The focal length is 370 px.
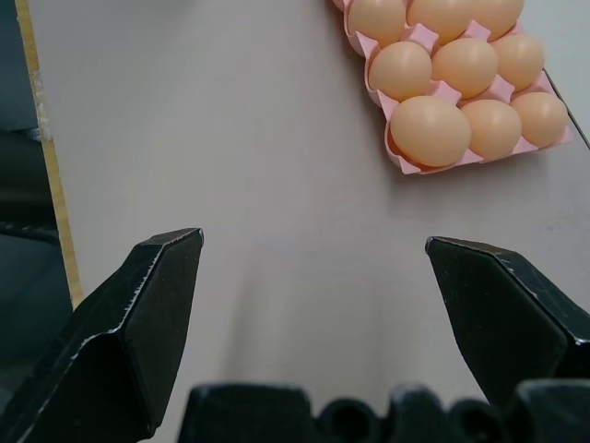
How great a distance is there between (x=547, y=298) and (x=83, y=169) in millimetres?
225

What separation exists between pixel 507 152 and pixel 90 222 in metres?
0.25

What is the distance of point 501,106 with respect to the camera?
0.735 feet

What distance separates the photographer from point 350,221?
0.22 meters

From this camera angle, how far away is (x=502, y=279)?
0.07 metres

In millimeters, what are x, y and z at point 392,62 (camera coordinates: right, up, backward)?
(62, 98, -223)

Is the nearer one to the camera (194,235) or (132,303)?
(132,303)

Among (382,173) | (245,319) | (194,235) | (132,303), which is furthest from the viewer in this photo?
(382,173)

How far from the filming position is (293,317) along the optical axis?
19.3 cm

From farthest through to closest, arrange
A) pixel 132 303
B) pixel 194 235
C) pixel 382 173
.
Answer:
pixel 382 173
pixel 194 235
pixel 132 303

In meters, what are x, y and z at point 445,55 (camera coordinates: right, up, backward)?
(0.101, 0.108, -0.237)

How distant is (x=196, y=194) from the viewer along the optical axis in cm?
21.3

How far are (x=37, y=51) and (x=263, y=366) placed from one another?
9.31 inches

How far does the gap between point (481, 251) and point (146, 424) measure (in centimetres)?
7.5

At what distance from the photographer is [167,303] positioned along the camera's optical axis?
0.240ft

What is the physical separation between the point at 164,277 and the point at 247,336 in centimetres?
12.5

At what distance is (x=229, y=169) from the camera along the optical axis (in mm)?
220

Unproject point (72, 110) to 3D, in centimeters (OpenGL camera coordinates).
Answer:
(-13.3, 6.8, -21.9)

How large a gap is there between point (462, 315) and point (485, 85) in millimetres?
203

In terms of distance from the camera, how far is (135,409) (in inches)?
2.52

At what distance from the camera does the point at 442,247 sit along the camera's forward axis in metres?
0.09

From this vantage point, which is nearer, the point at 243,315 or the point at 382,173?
the point at 243,315

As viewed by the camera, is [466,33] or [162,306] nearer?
[162,306]
